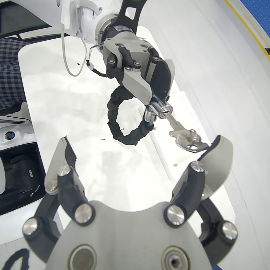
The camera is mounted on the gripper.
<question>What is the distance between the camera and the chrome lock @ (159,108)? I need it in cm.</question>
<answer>Approximately 13.4 cm</answer>
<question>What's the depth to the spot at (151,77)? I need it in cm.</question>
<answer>Approximately 16.4 cm</answer>
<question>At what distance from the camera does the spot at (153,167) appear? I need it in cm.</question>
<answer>Approximately 46.4 cm</answer>
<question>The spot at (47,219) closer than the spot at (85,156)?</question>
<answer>Yes</answer>
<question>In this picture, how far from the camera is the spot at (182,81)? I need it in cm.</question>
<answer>Approximately 130.3 cm</answer>
